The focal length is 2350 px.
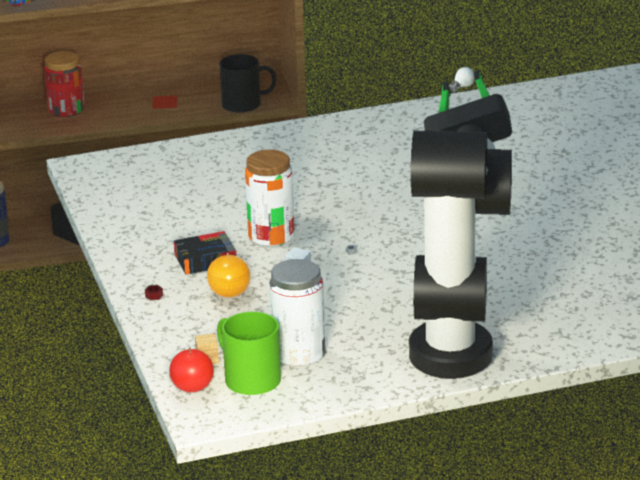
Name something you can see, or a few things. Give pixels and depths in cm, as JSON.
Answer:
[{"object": "jar", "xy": [298, 311], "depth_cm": 350.8}, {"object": "bulb", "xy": [462, 79], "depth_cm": 365.8}]

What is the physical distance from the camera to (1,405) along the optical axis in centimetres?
471.4

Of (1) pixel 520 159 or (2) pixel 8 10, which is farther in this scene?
(2) pixel 8 10

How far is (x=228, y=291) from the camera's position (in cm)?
371.6

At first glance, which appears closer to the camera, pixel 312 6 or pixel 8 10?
pixel 8 10

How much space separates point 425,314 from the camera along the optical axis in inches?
137.30

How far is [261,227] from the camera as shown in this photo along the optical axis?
3.86 metres

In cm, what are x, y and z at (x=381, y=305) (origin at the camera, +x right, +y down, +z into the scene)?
(9.7, 10.4, 371.1)

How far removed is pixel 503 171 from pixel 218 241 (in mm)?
630

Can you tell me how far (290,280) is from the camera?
349.4 centimetres

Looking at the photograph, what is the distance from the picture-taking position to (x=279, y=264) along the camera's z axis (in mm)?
3537

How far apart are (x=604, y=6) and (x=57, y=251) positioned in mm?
1871

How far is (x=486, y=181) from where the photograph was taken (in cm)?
339.8

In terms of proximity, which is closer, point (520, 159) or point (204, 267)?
point (204, 267)

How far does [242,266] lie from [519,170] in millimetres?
623

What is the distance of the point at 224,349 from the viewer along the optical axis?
3.49m

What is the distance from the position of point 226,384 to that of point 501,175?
0.52 metres

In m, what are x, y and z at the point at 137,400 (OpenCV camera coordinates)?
(-0.367, 0.323, 4.715)
